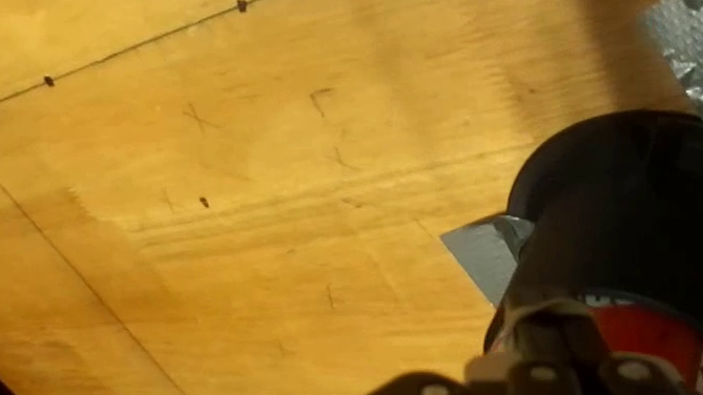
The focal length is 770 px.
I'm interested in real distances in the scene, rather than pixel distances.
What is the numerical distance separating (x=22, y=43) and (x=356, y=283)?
0.183 meters

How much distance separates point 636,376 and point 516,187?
0.512ft

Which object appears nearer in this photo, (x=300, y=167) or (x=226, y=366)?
(x=300, y=167)

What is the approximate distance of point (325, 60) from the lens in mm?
281

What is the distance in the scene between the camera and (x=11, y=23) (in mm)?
350

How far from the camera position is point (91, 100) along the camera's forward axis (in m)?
0.360

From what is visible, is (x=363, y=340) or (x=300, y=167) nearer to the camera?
(x=300, y=167)

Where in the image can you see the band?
[561, 307]

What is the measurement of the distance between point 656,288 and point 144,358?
403mm

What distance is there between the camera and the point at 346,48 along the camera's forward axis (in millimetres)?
273

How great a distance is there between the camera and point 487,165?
27.8cm

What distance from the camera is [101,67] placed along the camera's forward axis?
1.119 feet

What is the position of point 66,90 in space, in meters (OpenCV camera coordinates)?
(-0.129, -0.048, 0.364)

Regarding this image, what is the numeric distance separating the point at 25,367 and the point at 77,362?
0.269 ft

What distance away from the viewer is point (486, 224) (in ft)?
0.973

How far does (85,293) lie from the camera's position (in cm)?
49.8

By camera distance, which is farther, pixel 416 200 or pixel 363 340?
pixel 363 340

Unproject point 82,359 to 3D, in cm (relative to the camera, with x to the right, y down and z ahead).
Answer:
(-19.5, 11.9, 57.2)
